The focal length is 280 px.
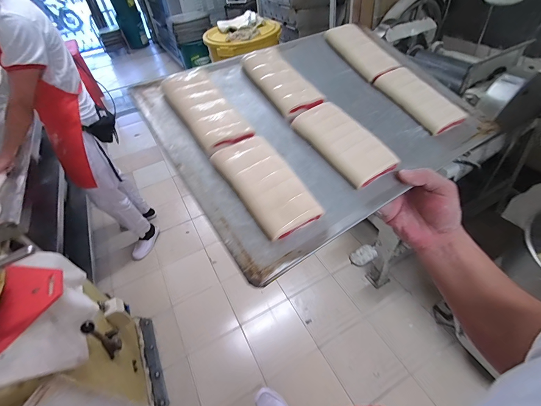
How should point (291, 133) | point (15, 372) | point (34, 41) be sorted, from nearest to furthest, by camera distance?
point (291, 133) < point (15, 372) < point (34, 41)

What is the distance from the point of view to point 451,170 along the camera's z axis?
1.157m

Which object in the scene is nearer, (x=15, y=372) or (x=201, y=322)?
(x=15, y=372)

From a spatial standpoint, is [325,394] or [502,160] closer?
[325,394]

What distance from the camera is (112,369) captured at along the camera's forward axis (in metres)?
1.067

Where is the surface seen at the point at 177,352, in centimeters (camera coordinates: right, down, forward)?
(-48.0, 77.0, 142.5)

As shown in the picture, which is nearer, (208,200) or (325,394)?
(208,200)

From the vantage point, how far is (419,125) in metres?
0.416

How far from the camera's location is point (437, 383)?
1264mm

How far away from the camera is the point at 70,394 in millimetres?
402

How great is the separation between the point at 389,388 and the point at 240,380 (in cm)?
68.9

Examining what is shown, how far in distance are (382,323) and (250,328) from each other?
0.700 meters

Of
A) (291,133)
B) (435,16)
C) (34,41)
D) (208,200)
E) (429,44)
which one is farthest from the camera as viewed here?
(435,16)

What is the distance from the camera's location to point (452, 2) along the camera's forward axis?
1.582 m

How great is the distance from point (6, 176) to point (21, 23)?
62.8 centimetres

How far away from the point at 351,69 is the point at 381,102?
0.286ft

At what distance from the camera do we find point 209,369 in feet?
4.531

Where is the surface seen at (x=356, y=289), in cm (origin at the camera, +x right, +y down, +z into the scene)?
(49.2, 49.4, 159.1)

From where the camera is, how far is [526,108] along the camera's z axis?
108.7 cm

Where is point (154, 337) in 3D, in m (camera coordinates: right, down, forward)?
(-0.625, 0.725, 1.495)

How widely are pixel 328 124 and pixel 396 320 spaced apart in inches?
57.07

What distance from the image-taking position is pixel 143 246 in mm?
1868

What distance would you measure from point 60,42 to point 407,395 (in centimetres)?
216.2
